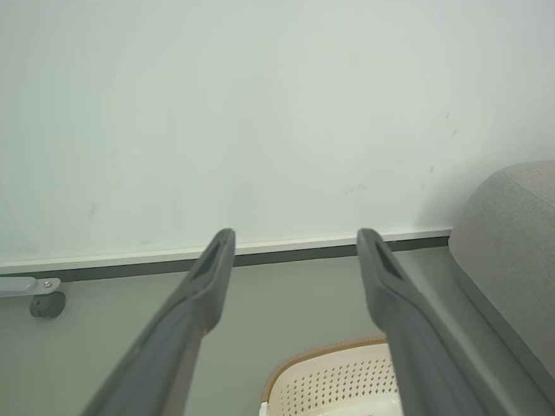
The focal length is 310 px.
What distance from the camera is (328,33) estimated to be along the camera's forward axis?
21.30 inches

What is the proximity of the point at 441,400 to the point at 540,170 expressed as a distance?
67.7 cm

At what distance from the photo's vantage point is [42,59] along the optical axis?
50.3cm

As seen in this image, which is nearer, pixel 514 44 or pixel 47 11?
pixel 47 11

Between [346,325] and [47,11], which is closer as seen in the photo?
[47,11]

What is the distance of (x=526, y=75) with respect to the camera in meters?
0.62

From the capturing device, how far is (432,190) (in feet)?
2.46

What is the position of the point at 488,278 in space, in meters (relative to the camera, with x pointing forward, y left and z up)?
(0.563, -0.418, -0.138)

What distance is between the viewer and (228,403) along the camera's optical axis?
51.2 cm

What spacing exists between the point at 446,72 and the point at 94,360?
89.4 centimetres

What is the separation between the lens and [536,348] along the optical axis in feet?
1.51

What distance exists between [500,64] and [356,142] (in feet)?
1.09

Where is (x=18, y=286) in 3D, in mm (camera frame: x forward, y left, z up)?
(629, 537, -162)

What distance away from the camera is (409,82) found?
0.60 meters

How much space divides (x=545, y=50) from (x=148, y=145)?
0.83m

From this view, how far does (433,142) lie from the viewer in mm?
680

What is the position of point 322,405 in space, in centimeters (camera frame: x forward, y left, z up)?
(48.7, -7.7, -33.6)

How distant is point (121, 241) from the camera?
702mm

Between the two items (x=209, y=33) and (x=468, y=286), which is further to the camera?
(x=468, y=286)

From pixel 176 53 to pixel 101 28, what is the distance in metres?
0.12

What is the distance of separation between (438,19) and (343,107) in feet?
0.75
